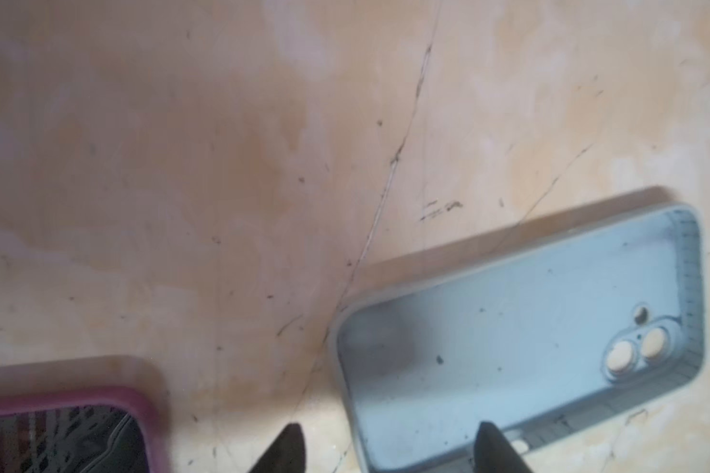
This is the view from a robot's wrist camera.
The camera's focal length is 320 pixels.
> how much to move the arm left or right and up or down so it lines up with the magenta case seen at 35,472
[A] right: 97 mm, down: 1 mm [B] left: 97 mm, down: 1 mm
B
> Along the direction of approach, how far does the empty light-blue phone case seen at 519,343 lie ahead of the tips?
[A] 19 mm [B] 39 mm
B
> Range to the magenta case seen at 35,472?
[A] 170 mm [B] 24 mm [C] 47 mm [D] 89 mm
D
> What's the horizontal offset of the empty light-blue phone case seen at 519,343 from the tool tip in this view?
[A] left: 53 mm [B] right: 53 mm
B
